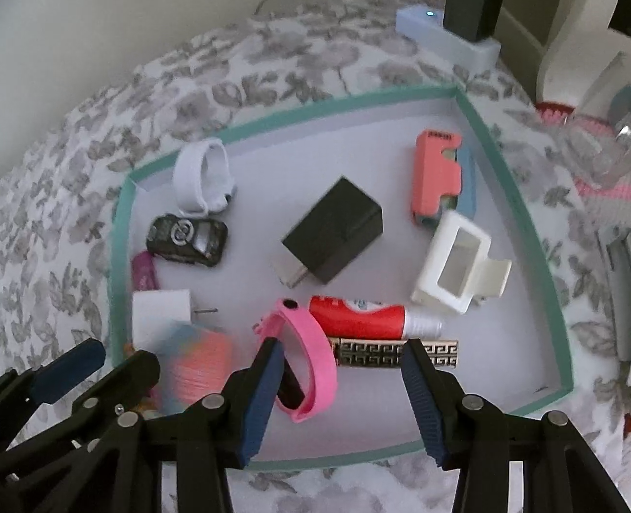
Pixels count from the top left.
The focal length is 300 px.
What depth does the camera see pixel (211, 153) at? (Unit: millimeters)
209 millimeters.

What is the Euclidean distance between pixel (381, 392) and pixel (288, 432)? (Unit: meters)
0.063 meters.

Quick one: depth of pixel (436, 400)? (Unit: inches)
2.9 inches.

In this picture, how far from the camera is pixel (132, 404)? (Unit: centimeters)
10.3 centimeters.

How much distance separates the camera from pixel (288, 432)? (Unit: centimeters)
16.3 centimeters.

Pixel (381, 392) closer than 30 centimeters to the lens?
Yes.

